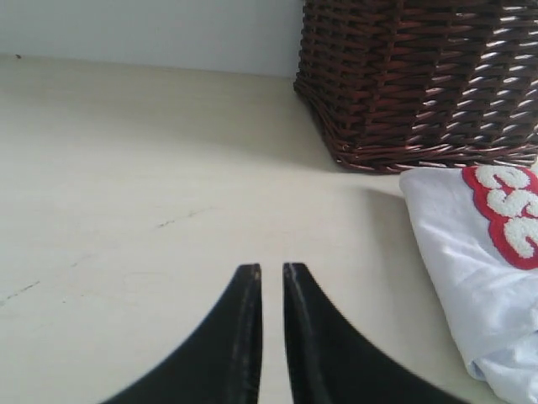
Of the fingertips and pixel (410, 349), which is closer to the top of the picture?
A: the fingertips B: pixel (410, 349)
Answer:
A
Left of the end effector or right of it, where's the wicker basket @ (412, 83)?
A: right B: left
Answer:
A
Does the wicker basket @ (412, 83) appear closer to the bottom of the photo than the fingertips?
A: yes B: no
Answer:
B
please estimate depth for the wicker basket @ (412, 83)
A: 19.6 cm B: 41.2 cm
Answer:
B
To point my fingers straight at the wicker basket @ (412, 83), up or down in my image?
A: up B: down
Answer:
A
